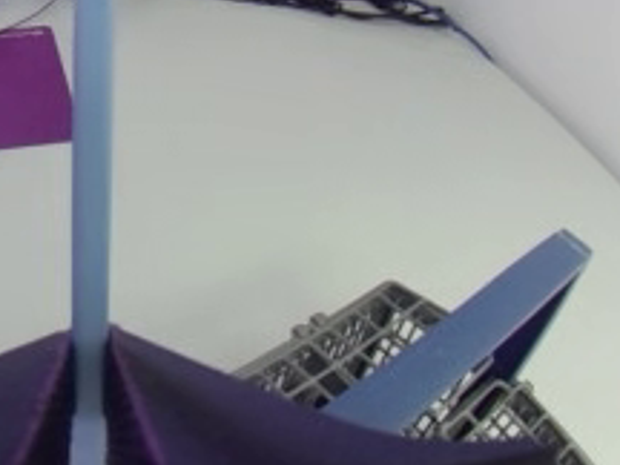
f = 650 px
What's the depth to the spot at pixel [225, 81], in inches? 26.9 inches
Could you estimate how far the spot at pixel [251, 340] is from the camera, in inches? 17.2 inches
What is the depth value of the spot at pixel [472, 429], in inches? 10.8 inches
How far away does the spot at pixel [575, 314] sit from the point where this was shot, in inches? 20.4 inches
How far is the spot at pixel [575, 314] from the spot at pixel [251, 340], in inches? 11.0 inches
